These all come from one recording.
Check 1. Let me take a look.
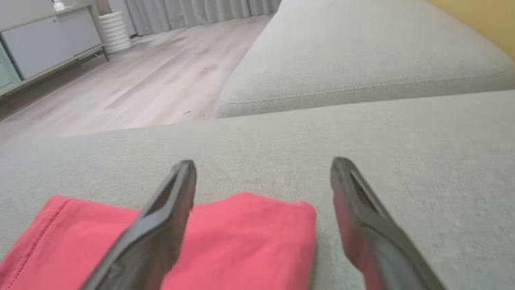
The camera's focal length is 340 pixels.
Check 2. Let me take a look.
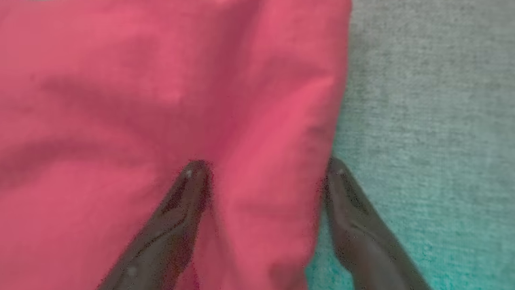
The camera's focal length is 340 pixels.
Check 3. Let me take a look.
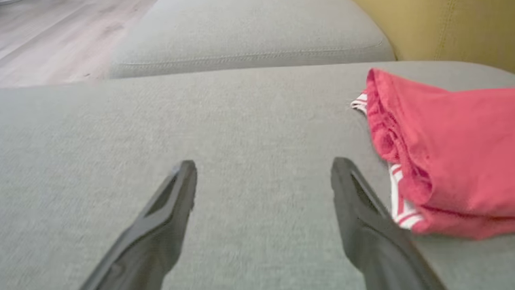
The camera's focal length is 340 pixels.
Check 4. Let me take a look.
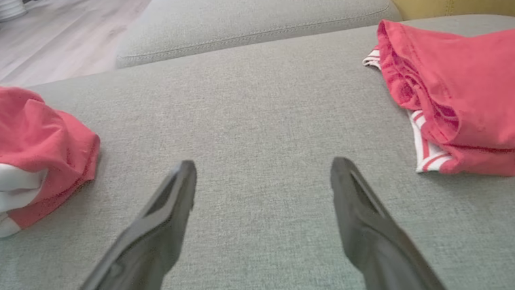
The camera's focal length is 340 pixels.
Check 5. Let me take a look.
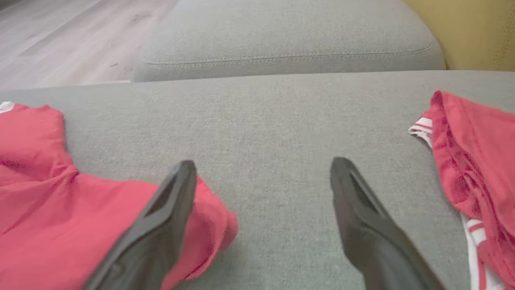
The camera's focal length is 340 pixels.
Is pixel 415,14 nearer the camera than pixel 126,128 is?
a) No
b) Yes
a

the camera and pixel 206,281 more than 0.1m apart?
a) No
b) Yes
b

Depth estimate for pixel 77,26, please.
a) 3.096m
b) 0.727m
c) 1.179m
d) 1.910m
d

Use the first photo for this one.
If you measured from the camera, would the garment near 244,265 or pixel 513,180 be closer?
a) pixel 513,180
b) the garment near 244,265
b

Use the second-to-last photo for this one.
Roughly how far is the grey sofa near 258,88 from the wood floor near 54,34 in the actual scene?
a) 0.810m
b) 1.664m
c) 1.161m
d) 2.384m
d

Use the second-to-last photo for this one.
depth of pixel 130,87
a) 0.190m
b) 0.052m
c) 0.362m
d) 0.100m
c

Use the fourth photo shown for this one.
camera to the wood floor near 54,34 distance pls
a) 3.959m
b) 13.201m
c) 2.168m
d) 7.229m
c

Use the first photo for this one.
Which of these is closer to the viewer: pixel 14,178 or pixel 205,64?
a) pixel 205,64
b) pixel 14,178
b

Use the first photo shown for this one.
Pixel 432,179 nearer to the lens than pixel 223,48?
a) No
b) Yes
b

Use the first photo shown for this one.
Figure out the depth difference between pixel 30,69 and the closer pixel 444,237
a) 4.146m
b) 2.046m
b

